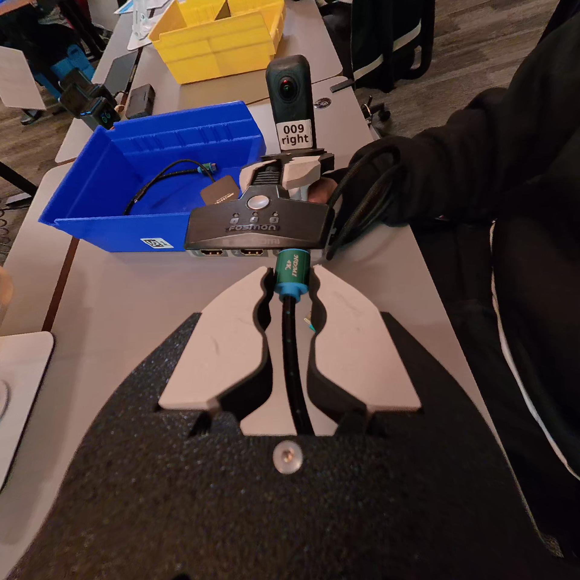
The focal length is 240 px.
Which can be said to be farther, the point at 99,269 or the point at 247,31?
the point at 247,31

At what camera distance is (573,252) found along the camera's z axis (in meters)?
0.238

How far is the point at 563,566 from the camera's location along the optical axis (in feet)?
0.682

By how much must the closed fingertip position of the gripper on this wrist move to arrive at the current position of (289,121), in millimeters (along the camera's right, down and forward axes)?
(0, -179, 132)

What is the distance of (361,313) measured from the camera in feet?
0.304

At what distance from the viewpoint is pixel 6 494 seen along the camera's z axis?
305 millimetres

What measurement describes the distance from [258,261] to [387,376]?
316 millimetres

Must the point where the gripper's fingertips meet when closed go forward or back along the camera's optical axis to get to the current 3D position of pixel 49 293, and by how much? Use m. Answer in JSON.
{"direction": "forward", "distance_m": 0.292}

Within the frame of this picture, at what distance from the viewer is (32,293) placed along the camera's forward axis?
0.444 m

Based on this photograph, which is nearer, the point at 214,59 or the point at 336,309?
the point at 336,309

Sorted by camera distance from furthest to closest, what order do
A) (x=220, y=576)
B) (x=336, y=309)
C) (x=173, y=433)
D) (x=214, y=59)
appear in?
1. (x=214, y=59)
2. (x=336, y=309)
3. (x=173, y=433)
4. (x=220, y=576)

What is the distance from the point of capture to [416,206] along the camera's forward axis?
1.018 feet

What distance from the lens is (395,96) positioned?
1557 millimetres

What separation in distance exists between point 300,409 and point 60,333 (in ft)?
1.555

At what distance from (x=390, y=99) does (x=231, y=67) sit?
1.408m

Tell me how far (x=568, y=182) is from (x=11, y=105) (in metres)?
3.836

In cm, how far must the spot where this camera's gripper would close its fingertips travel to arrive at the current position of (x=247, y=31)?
68.7

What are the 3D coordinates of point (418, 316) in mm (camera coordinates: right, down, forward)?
(151, 31, 286)

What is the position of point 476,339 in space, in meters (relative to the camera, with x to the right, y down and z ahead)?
(0.236, 0.063, 0.308)

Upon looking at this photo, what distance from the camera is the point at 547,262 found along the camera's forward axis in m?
0.254

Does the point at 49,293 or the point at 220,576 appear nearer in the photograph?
the point at 220,576

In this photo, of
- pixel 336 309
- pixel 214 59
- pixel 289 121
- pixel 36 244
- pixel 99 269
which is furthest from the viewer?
pixel 214 59

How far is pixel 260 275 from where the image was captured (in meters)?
0.115

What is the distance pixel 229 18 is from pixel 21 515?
0.896 m

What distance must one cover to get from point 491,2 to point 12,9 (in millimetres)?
3531

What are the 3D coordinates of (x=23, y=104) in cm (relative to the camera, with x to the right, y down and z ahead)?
(-249.7, -174.0, 227.7)

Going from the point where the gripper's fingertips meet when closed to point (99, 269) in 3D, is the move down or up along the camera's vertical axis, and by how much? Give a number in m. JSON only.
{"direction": "up", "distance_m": 0.027}
